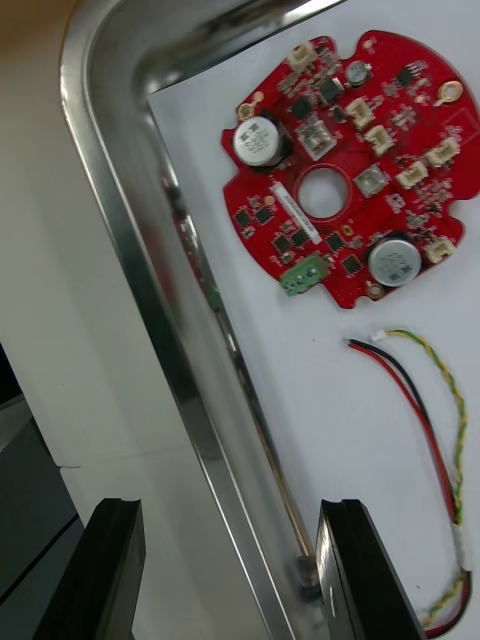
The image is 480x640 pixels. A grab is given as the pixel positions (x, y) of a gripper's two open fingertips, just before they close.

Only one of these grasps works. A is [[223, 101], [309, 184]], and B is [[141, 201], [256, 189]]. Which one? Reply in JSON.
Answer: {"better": "A", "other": "slips"}

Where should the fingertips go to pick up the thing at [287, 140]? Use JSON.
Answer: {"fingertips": [[247, 195], [287, 84]]}

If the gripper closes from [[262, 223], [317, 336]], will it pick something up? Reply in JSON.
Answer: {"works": true}

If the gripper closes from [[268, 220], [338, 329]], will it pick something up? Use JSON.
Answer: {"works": true}

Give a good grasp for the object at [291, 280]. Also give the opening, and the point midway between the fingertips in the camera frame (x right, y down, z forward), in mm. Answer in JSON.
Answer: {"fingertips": [[283, 237], [329, 309]], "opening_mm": 33, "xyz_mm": [29, -18, 153]}

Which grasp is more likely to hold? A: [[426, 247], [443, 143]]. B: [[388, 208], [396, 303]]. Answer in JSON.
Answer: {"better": "B", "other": "finger_hits_object"}

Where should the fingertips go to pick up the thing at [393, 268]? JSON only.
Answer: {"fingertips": [[340, 271], [452, 241]]}

